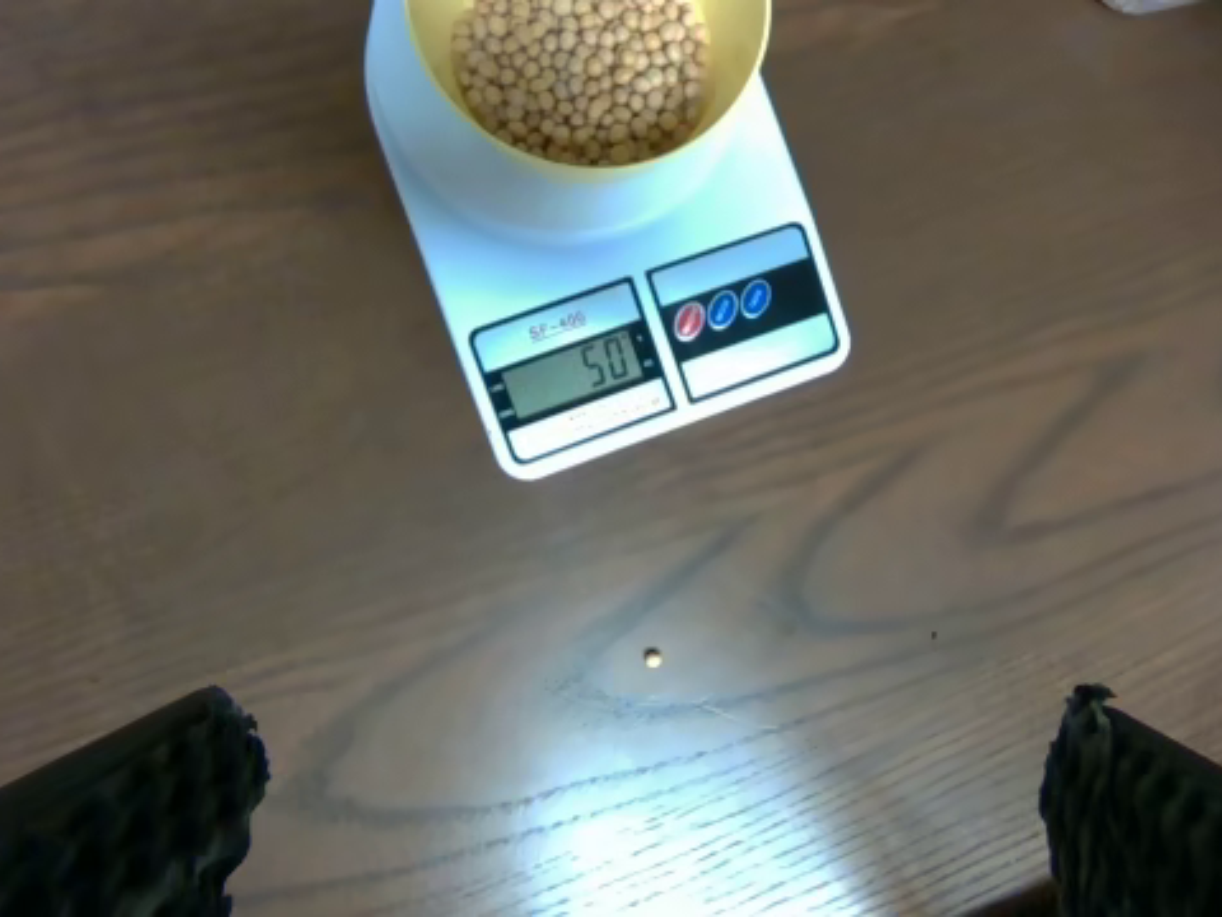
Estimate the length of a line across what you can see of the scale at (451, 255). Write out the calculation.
Real size ≈ 15.2 cm
Edges: (417, 249), (789, 160)
Apparent size = √((789 - 417)² + (249 - 160)²) = 382 px
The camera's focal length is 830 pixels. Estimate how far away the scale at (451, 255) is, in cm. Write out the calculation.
Depth = focal length · real size / apparent size = 830 · 15.2 / 382 = 33.0 cm
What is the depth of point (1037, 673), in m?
0.36
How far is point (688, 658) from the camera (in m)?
0.35
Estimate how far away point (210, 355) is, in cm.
32.7
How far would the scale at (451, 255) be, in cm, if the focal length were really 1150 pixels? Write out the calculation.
Depth = focal length · real size / apparent size = 1150 · 15.2 / 382 = 45.8 cm
